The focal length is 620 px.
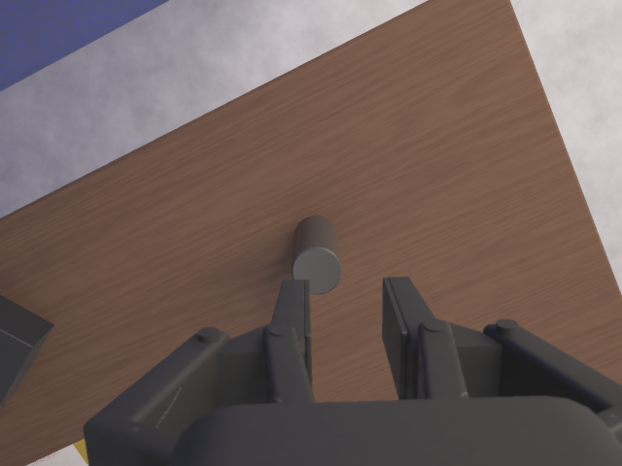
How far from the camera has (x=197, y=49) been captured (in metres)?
1.09

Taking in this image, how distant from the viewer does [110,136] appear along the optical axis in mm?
1138

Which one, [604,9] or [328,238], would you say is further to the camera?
[604,9]

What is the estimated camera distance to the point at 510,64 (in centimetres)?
38.5

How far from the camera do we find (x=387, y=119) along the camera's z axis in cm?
39.5

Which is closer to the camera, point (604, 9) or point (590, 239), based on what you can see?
point (590, 239)

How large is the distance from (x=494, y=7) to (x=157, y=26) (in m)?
0.83

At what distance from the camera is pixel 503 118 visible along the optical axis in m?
0.39

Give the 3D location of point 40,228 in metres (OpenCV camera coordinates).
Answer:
(-0.181, -0.003, 0.415)

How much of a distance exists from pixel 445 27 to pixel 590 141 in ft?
2.87

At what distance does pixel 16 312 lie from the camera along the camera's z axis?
1.380 ft

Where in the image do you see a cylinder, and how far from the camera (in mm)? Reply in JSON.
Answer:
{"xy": [317, 254], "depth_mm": 344}

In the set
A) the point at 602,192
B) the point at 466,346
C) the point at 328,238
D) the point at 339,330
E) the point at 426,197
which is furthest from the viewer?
the point at 602,192

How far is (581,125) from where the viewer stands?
1.13 m

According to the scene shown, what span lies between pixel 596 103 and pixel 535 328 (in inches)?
32.69

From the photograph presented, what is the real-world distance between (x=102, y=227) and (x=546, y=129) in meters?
0.30

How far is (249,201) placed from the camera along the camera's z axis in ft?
1.34

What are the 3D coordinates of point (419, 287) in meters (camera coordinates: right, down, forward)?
(0.075, 0.038, 0.426)
